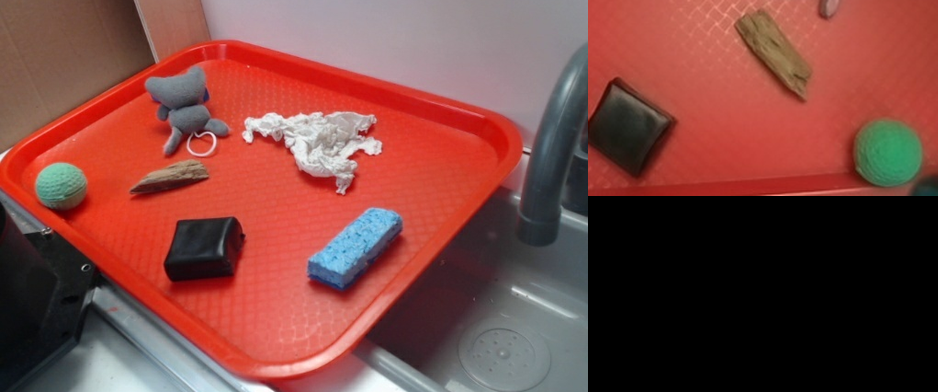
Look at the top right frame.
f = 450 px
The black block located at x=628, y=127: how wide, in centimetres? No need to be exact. Looks like 4 cm.
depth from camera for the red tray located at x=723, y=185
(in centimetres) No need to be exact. Roughly 28 cm from the viewpoint.
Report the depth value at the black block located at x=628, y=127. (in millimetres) About 265 mm from the camera.
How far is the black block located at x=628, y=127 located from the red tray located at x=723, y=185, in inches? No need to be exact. It's about 3 in.
